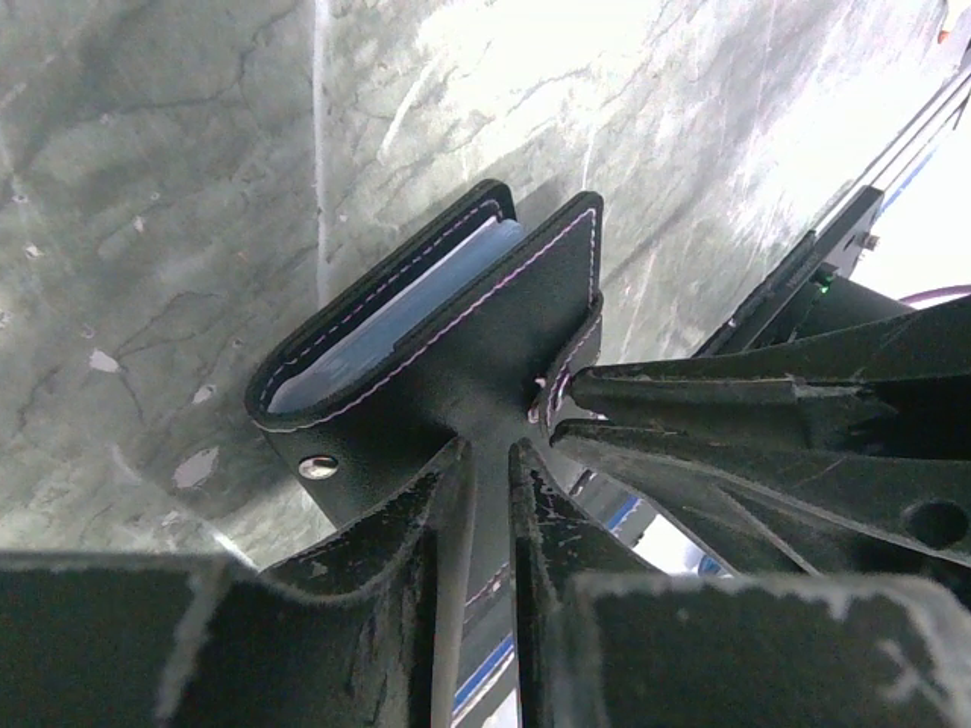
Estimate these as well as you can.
Question: what sideways move puts the gripper in line with the black bifold card holder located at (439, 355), in inches?
Answer: 0.3 in left.

